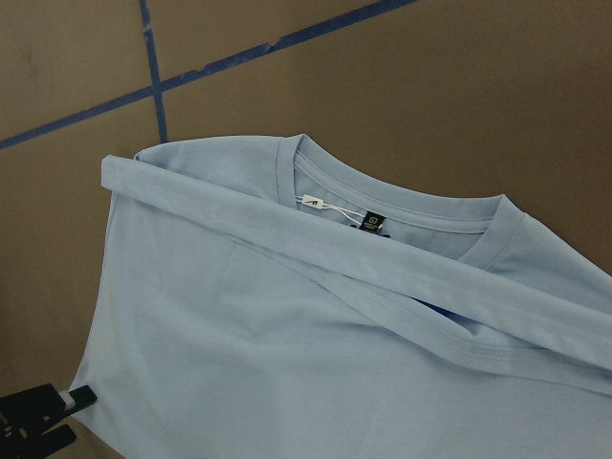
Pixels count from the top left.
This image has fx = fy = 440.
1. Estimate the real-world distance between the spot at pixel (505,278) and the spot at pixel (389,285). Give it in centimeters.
Estimated: 8.0 cm.
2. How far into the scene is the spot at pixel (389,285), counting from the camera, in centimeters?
The spot at pixel (389,285) sits about 33.3 cm away.
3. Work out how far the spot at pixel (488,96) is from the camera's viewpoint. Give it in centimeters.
Estimated at 30.7 cm.
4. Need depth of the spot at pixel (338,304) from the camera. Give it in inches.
The spot at pixel (338,304) sits about 14.0 in away.
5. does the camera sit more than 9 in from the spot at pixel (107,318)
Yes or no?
Yes
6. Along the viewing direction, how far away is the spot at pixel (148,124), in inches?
16.9 in.
